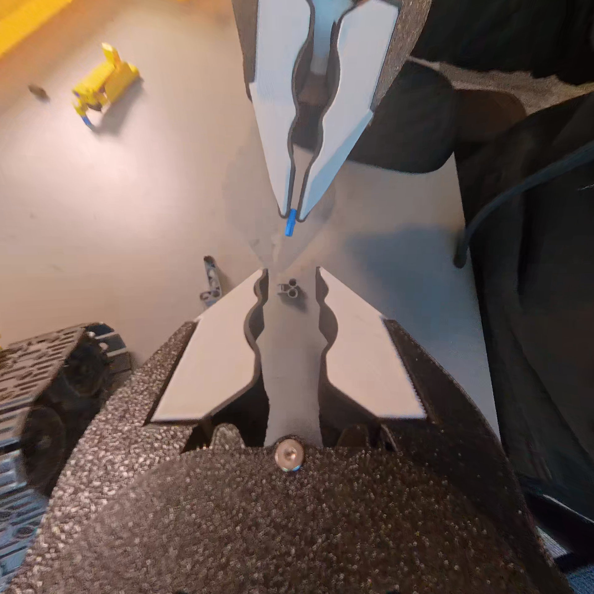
Camera-to-pixel (294, 372) range? Pixel (294, 372) is at a depth of 17.3 centimetres.
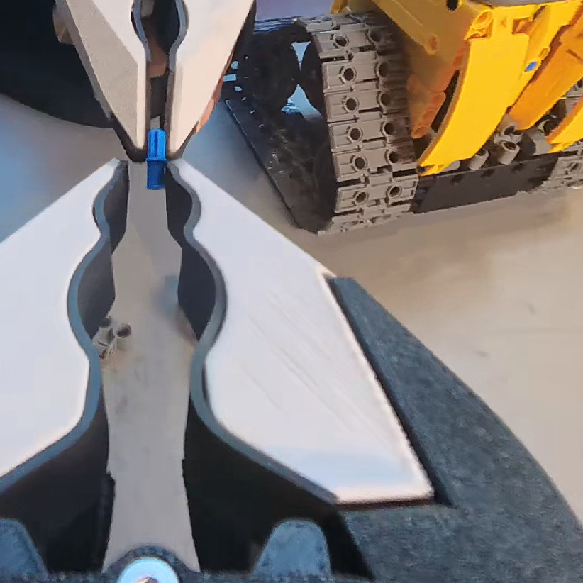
Camera-to-pixel (181, 18) range? Pixel (181, 18) is at a depth of 15.2 centimetres.
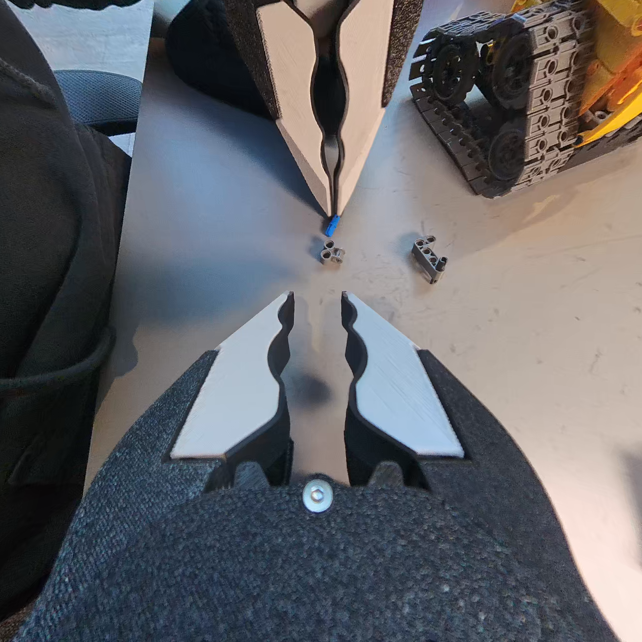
Camera-to-pixel (395, 203) range? Pixel (395, 203) is at a depth of 19.8 centimetres.
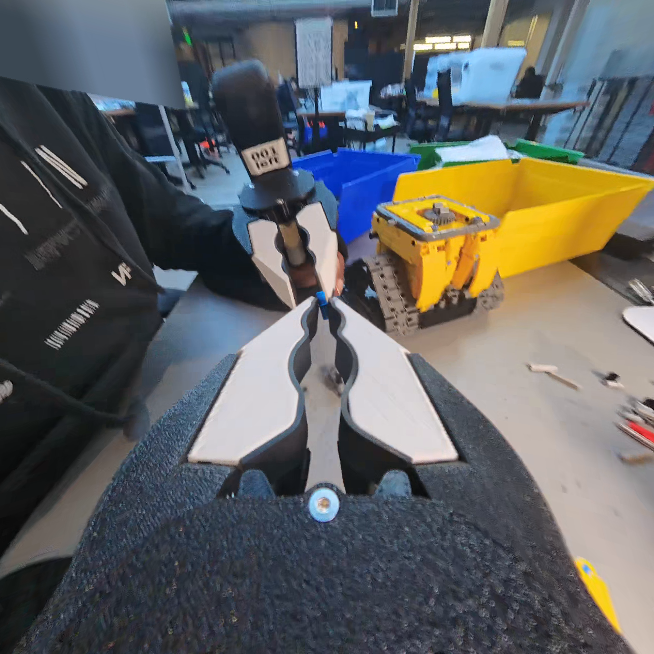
Camera-to-pixel (370, 429) range? Pixel (370, 429) is at a depth of 7.0 centimetres.
